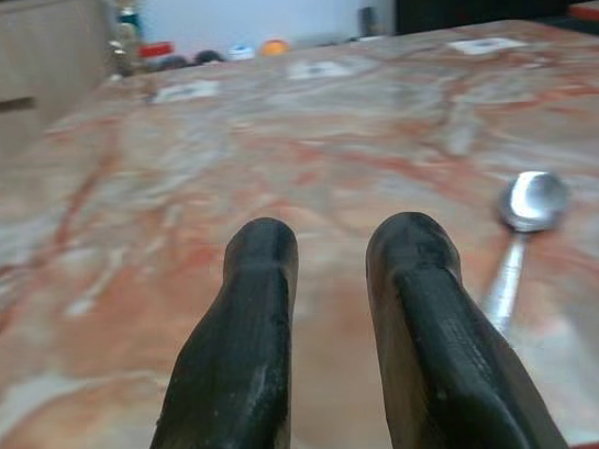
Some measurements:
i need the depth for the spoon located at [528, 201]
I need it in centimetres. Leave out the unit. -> 29
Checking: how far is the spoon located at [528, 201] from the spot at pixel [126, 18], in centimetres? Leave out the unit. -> 131
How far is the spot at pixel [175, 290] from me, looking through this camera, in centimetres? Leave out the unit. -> 28
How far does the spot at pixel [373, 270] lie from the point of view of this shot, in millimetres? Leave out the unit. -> 97
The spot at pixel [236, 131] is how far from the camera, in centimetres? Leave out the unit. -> 53
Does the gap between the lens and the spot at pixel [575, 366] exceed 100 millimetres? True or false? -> True
